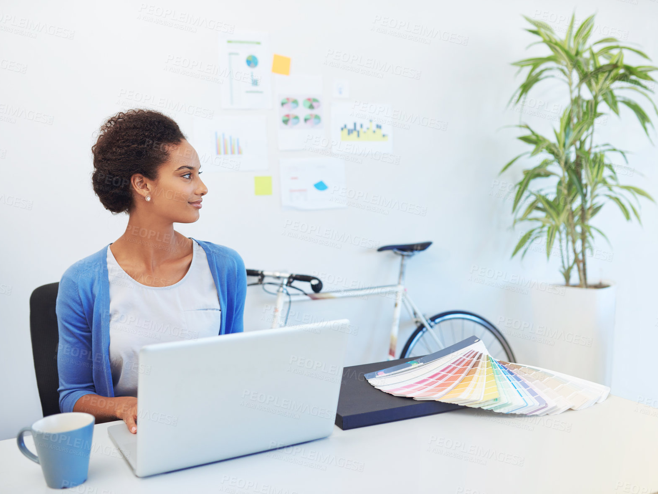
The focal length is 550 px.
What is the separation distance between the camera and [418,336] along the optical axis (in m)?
2.87

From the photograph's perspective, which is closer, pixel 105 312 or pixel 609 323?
pixel 105 312

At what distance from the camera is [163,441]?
0.82 meters

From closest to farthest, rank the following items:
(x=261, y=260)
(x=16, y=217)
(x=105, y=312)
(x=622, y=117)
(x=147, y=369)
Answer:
1. (x=147, y=369)
2. (x=105, y=312)
3. (x=16, y=217)
4. (x=261, y=260)
5. (x=622, y=117)

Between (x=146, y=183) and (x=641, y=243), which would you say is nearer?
(x=146, y=183)

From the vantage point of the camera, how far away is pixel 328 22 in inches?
102

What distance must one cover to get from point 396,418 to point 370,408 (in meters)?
0.05

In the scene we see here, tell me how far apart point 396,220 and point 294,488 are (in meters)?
2.11

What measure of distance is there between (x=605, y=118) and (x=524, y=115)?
22.8 inches

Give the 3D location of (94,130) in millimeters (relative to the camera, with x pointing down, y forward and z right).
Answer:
(-475, 2256, -956)

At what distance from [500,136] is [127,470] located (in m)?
2.68

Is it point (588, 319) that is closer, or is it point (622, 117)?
point (588, 319)

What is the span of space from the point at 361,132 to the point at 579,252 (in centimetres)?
124

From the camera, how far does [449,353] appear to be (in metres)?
1.22

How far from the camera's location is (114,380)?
1382mm

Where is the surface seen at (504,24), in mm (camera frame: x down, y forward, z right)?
(-1191, 2976, 941)

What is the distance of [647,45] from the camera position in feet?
10.8

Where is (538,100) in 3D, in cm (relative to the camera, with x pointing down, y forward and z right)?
(-82, 312, 117)

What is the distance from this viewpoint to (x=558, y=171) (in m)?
3.23

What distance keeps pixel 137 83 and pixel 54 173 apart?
0.50m

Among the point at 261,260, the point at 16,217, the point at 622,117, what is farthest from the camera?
the point at 622,117

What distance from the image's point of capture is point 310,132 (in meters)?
2.61

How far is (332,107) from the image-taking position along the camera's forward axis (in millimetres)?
2649
